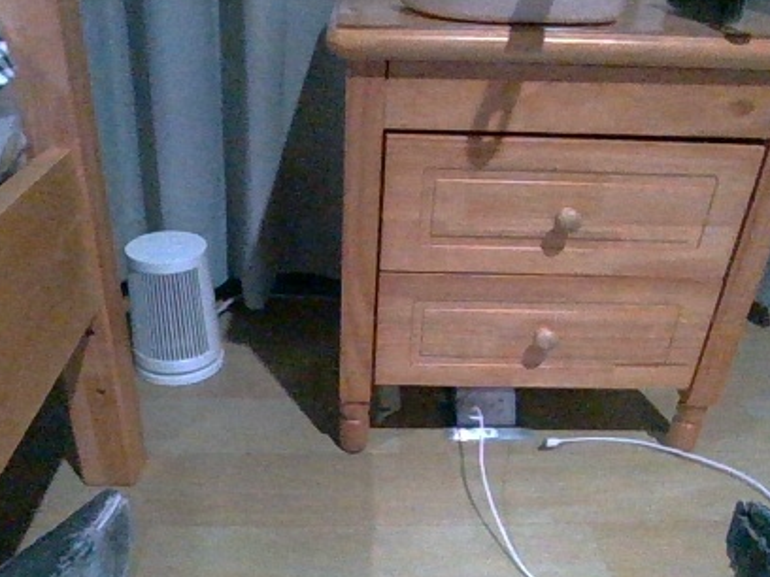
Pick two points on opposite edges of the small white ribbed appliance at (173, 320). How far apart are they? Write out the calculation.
Actual size ~ 20.2 cm
Endpoints: (161, 233), (182, 383)
Size in the image = sqrt((182 - 161)**2 + (383 - 233)**2) = 151 px
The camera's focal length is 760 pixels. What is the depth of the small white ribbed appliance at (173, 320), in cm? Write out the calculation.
Depth = focal length * actual size / size in the image = 760 * 20.2 / 151 = 101.7 cm
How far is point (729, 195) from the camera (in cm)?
76.5
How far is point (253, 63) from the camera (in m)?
0.94
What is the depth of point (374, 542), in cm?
83.1
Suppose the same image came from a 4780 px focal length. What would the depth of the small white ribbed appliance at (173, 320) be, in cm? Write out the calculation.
Depth = focal length * actual size / size in the image = 4780 * 20.2 / 151 = 639.4 cm
